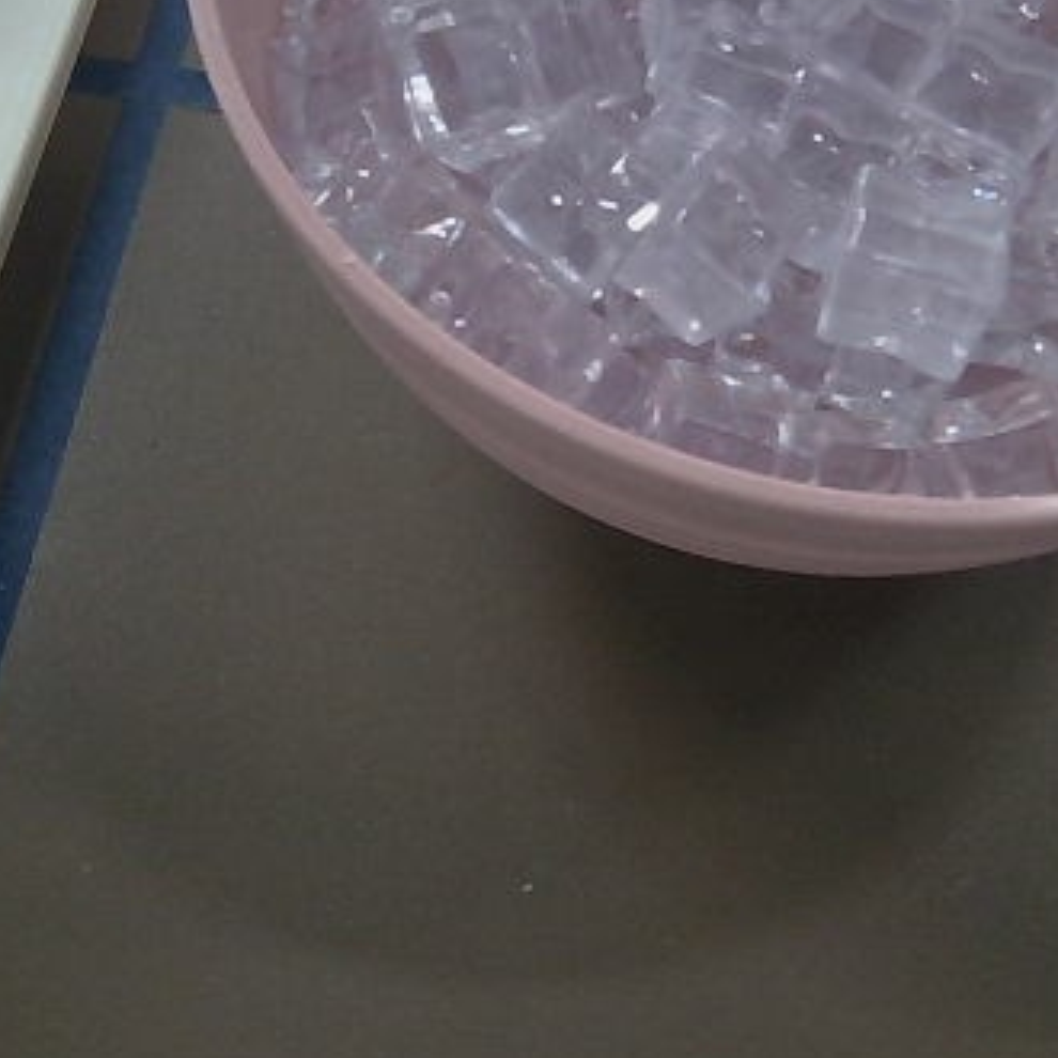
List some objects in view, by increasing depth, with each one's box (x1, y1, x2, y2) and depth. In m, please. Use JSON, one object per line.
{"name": "clear plastic ice cube", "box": [818, 167, 1010, 382], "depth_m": 0.231}
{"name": "clear plastic ice cube", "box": [648, 362, 798, 474], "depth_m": 0.231}
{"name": "clear plastic ice cube", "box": [616, 144, 798, 346], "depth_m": 0.239}
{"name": "clear plastic ice cube", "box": [491, 109, 670, 298], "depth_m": 0.242}

